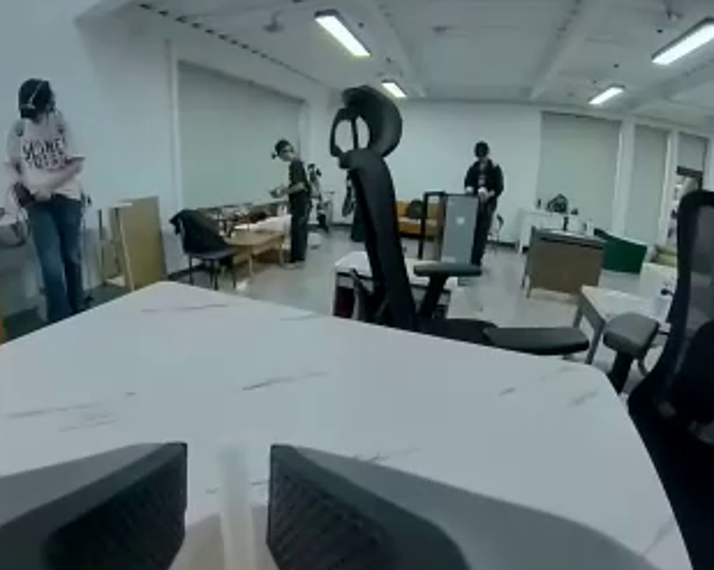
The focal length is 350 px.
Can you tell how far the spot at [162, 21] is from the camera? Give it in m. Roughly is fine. 2.58 metres
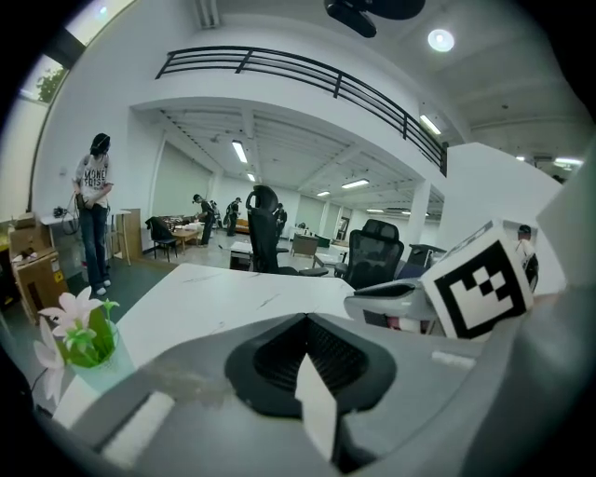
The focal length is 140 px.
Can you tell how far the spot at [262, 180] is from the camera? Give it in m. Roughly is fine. 4.61 metres
